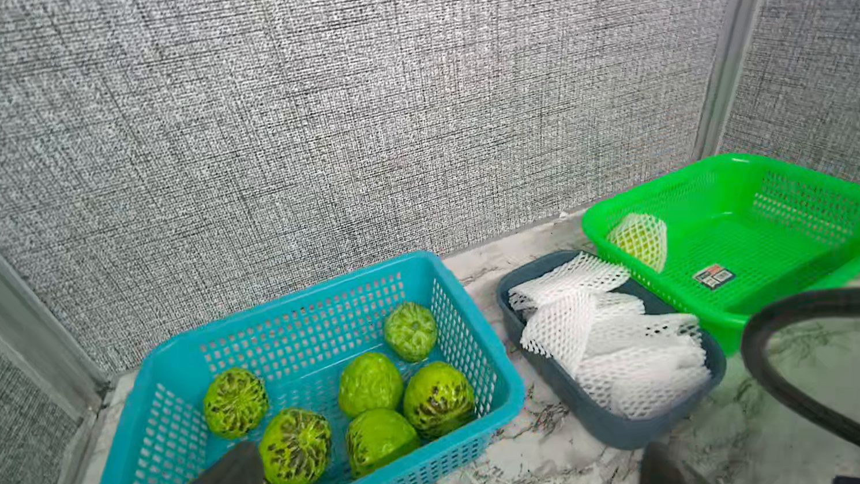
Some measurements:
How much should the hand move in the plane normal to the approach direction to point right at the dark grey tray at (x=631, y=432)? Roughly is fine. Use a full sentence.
Move the gripper 175 millimeters to the right and 222 millimeters down.
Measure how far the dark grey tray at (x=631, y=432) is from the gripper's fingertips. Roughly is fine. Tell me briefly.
approx 336 millimeters
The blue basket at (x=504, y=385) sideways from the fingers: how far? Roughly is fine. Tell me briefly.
About 57 millimeters to the right, I think.
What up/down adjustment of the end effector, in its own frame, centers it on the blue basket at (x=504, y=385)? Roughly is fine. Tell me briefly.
It's 179 millimeters down.
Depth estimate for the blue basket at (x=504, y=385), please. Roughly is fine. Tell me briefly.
Depth: 350 millimeters.
